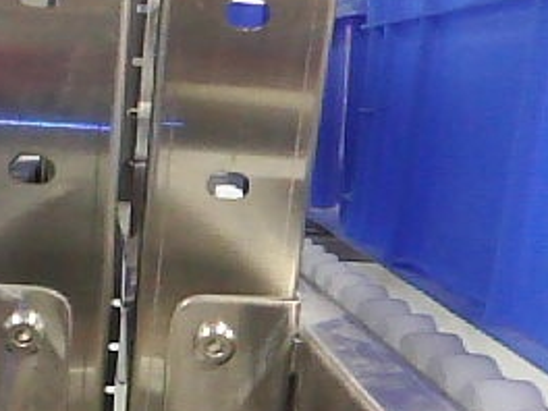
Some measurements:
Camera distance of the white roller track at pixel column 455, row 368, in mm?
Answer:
380 millimeters
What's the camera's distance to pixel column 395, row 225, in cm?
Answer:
58.7 centimeters
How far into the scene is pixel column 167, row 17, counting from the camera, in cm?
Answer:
27.8 centimeters
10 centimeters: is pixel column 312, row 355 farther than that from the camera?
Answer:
Yes
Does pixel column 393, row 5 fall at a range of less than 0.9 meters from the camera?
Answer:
Yes
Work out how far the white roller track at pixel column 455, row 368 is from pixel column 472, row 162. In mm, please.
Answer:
130 millimeters
